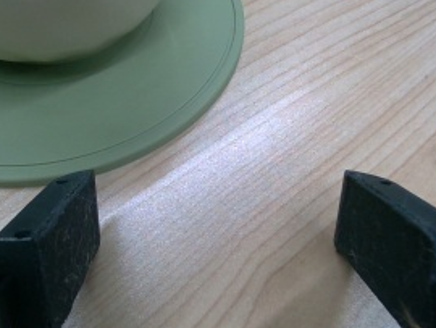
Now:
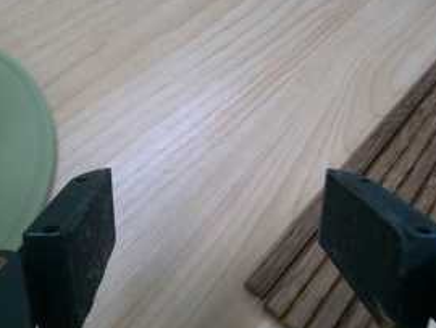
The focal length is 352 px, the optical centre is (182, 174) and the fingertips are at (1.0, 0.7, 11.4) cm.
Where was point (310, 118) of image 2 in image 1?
out of view
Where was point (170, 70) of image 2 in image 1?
out of view
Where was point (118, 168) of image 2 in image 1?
[303, 47]
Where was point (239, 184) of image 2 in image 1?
[432, 75]
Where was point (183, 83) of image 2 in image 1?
out of view
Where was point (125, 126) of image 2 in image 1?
[308, 14]
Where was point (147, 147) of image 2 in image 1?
[332, 34]
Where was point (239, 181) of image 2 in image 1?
[432, 73]
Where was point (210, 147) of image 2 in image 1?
[398, 41]
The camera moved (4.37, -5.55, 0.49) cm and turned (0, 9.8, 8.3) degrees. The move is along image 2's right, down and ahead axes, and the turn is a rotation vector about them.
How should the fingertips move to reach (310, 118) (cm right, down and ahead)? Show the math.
Match in image 1: out of view, so can't triangulate
Depth ≈ 16.8 cm
Right of the camera = (x - centre x) × depth / focal length = (310 - 182) × 16.8 / 352 = 6.1 cm
Down from the camera = (y - centre y) × depth / focal length = (118 - 174) × 16.8 / 352 = -2.7 cm
From the fingertips = (right, down, depth) - fingertips = (6.1, -2.7, 16.8) - (1.0, 0.7, 11.4) = (5.1, -3.4, 5.4) cm
Between the fingers? no
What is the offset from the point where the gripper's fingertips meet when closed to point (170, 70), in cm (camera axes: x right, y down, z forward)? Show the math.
Match in image 1: out of view, so can't triangulate
Depth ≈ 17.7 cm
Right of the camera = (x - centre x) × depth / focal length = (170 - 182) × 17.7 / 352 = -0.6 cm
Down from the camera = (y - centre y) × depth / focal length = (70 - 174) × 17.7 / 352 = -5.2 cm
From the fingertips = (right, down, depth) - fingertips = (-0.6, -5.2, 17.7) - (1.0, 0.7, 11.4) = (-1.6, -5.9, 6.3) cm
Between the fingers? no
